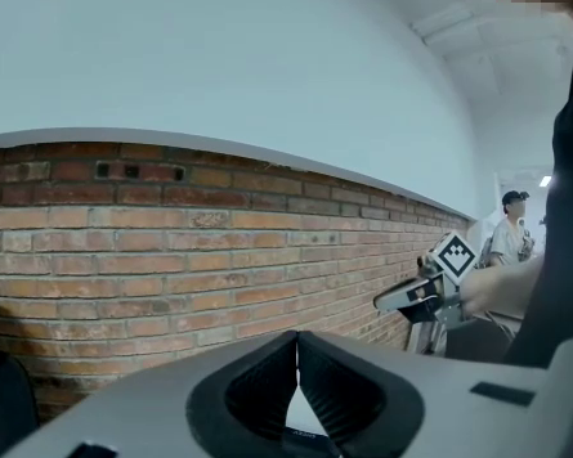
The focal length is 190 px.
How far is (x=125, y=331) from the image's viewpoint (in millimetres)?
398

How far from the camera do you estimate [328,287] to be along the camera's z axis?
2.464ft

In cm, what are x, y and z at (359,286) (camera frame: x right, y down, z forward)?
(34.4, 26.7, 85.3)

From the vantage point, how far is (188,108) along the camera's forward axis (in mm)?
347

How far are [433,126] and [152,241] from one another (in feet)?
4.939

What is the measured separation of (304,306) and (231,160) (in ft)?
1.851

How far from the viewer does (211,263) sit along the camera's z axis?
523mm

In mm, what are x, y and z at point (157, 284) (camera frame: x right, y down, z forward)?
(-341, 145, 448)

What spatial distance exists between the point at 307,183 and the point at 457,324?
1.911 ft

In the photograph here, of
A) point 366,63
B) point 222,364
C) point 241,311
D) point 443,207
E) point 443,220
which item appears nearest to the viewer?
point 222,364

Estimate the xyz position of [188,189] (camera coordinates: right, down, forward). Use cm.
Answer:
(-26.0, -10.6, 48.5)

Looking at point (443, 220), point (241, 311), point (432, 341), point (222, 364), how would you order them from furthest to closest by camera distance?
point (432, 341), point (443, 220), point (241, 311), point (222, 364)

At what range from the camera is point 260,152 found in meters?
0.471

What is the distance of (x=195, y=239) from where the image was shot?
499mm

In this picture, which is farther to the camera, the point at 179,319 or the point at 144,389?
the point at 179,319

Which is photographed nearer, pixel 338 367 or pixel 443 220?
pixel 338 367

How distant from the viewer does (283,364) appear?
8.9cm

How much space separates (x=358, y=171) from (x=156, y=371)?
0.661m

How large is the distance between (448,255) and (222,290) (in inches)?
21.61

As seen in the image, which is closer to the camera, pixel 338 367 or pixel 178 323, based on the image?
pixel 338 367

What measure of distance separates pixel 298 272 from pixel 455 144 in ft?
5.508

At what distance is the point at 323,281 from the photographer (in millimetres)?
734

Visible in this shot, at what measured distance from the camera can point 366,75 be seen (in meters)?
0.622
